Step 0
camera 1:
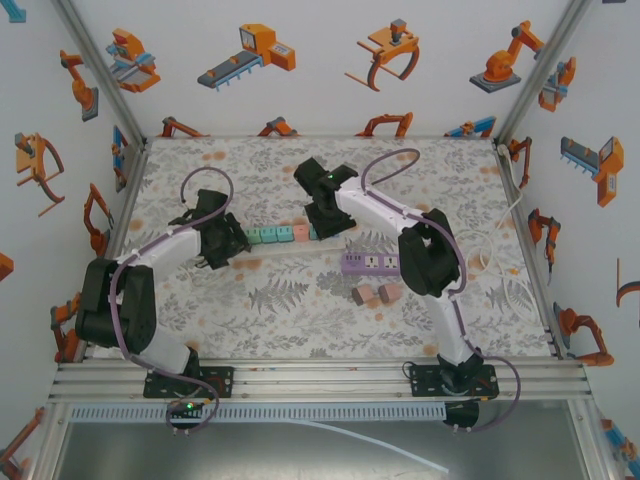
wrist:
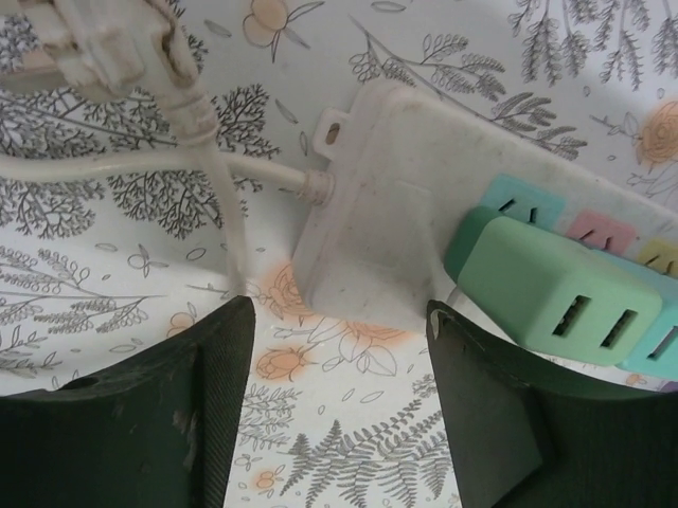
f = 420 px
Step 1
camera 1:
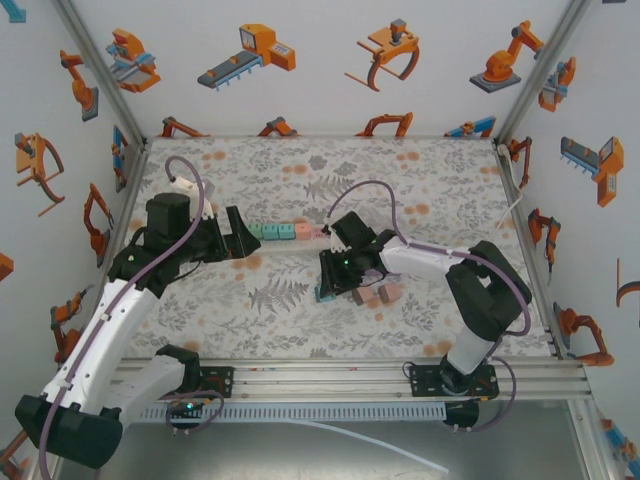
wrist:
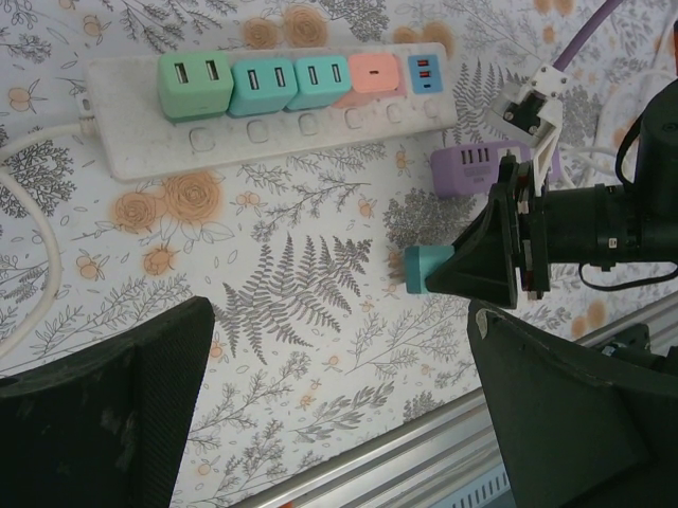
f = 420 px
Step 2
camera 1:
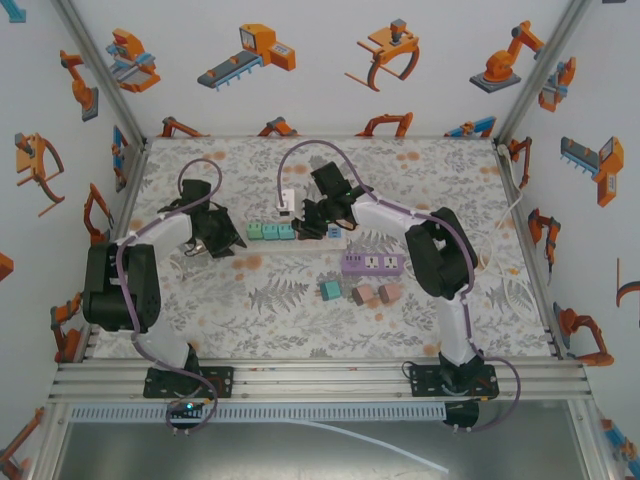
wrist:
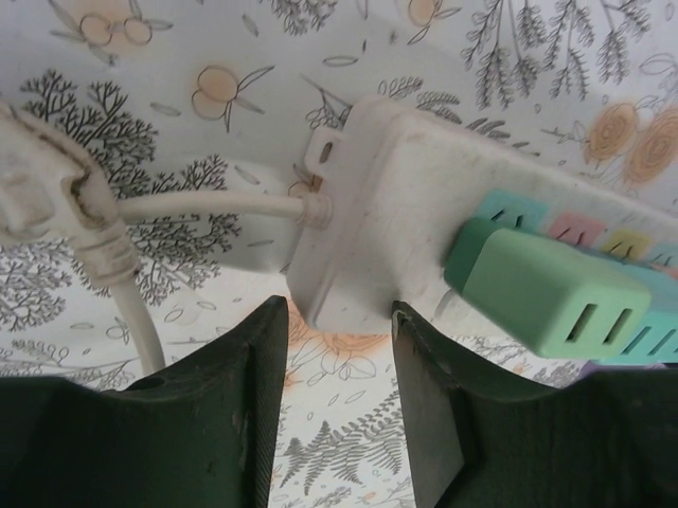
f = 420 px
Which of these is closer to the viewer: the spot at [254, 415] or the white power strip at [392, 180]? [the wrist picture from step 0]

white power strip at [392, 180]

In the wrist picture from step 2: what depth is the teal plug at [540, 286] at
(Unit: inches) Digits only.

4.4

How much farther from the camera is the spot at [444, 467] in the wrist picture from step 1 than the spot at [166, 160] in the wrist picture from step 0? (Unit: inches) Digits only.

12.2

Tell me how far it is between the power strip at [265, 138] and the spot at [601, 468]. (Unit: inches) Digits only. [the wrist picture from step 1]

11.3

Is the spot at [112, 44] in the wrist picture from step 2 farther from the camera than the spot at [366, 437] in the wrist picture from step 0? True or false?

false

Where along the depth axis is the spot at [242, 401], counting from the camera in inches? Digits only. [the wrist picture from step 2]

3.5

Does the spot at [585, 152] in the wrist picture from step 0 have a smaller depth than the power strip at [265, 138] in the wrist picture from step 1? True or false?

true

